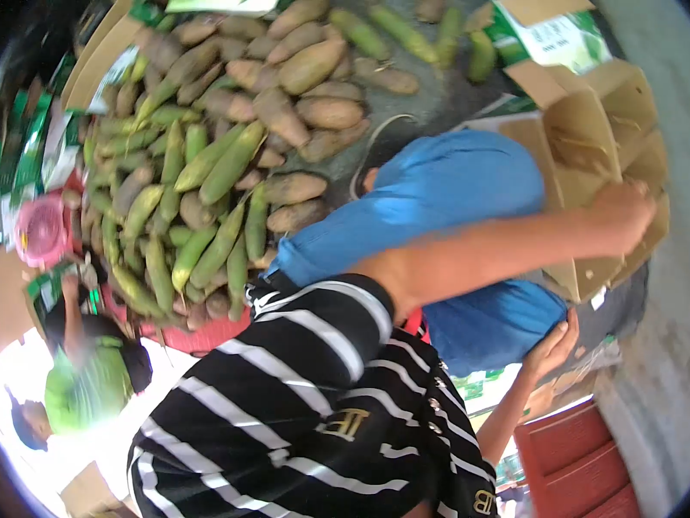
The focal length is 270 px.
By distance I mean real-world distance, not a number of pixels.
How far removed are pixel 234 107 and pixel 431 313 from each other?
0.605 meters

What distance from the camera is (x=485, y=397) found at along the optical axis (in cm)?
95.4

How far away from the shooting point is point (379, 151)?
0.593m

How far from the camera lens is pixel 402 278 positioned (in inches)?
8.52

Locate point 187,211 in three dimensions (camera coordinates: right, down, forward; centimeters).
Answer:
(-35.5, -10.4, 51.6)

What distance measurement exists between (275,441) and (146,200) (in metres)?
0.612

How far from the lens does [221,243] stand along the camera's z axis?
0.591 metres

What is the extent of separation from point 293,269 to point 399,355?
0.605 ft

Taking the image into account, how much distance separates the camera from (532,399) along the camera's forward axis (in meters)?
1.069

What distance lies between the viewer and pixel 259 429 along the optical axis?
0.375ft

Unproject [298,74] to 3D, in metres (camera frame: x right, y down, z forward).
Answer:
(-0.099, -0.371, 0.438)

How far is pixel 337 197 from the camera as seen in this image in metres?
0.661

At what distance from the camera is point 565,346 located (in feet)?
0.983

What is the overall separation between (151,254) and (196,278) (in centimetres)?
14.1

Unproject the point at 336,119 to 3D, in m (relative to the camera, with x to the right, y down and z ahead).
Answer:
(-0.020, -0.275, 0.475)

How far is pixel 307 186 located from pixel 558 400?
1.813 meters

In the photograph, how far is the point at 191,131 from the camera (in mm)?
483
